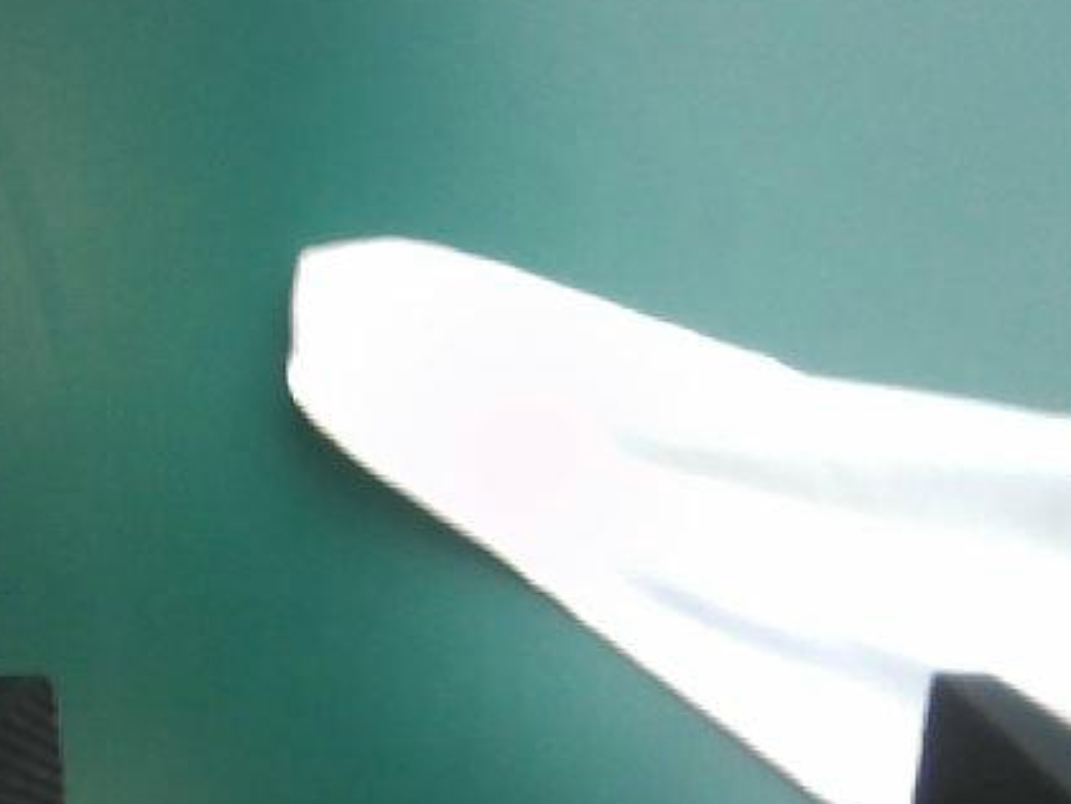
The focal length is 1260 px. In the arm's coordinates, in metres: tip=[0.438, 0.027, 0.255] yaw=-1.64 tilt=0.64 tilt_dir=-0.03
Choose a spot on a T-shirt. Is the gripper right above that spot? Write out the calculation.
T-shirt: pixel (699, 521)
Where the gripper would land: (523, 779)
Offset right in the picture ≈ 0.045 m
Offset up in the picture ≈ 0.059 m
Picture right, in the arm's axes = (cos(yaw), sin(yaw)) = (cos(-1.64), sin(-1.64)) = (-0.069, -0.998)
Picture up, in the arm's axes = (-sin(yaw), cos(yaw)) = (0.998, -0.069)
Move = offset right * picture right + offset up * picture up = 0.045 * (-0.069, -0.998) + 0.059 * (0.998, -0.069) = (0.056, -0.049) m
New position = tip + move = (0.438, 0.027) + (0.056, -0.049) = (0.494, -0.022) m
Distance to move = sqrt(0.056^2 + (-0.049)^2) = 0.074 m
Lined up (within 0.02 m)? 0.074 >= 0.02, so no
